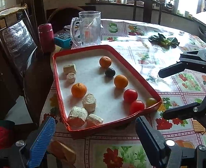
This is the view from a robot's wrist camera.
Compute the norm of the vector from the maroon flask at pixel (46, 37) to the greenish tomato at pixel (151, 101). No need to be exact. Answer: 487 millimeters
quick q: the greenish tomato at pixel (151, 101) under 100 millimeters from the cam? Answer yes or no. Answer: No
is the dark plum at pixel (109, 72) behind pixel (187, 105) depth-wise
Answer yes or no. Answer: Yes
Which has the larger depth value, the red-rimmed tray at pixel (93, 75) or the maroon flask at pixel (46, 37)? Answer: The maroon flask
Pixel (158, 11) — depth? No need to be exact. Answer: 1388 millimeters
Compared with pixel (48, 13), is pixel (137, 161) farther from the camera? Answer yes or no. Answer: No
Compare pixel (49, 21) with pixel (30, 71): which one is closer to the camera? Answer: Pixel (30, 71)
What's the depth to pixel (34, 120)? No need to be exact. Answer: 263 millimeters
